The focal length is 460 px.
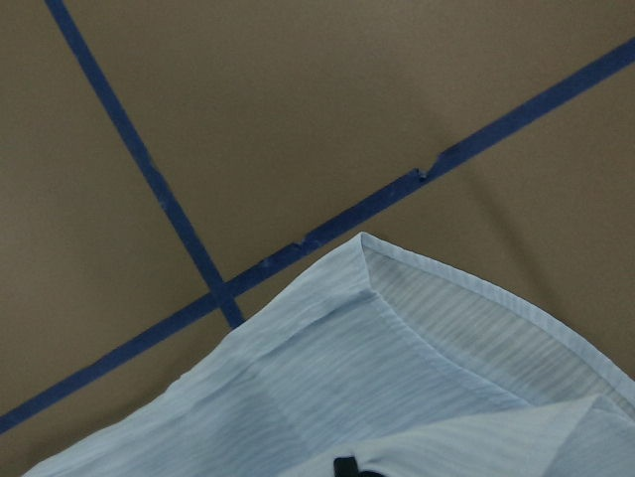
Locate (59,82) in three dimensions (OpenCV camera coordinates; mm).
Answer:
(-151, -89, 266)

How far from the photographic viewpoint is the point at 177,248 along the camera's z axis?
10.02 inches

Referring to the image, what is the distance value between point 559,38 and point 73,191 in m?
0.268

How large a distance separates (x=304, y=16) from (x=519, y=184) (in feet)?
0.449

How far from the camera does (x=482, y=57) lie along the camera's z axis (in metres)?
0.220

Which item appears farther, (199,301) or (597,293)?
(199,301)

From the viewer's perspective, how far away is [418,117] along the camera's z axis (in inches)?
8.86

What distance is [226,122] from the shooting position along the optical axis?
247 mm

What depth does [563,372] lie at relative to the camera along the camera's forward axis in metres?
0.214

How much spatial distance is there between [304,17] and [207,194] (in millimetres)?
105

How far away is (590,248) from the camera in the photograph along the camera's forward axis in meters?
0.212

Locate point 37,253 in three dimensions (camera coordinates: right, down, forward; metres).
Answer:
(-0.167, 0.010, 0.272)

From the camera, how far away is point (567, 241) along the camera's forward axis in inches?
8.44

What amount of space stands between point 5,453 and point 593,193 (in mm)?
362

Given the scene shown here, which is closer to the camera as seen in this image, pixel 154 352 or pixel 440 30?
pixel 440 30

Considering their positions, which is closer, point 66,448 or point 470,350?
point 470,350

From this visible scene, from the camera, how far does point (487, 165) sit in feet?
0.724

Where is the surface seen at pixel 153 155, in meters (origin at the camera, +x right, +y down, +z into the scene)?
(-0.092, -0.045, 0.256)

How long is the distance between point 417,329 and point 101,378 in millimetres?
182

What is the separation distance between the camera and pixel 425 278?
8.97 inches

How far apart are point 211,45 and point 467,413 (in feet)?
0.760
